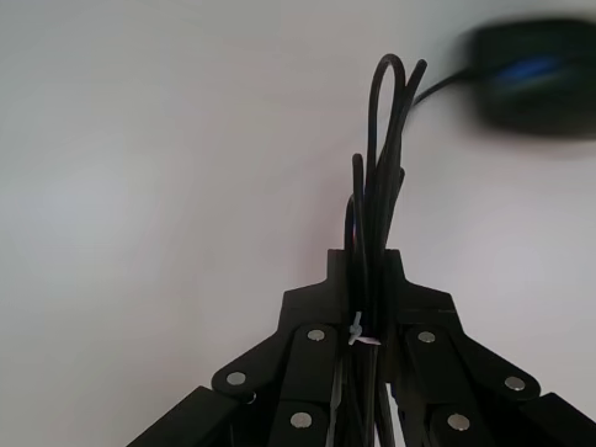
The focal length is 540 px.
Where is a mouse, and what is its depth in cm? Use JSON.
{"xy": [552, 78], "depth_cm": 24.5}
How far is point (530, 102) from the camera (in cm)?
24.7
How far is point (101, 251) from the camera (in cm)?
20.8
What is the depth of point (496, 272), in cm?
25.9
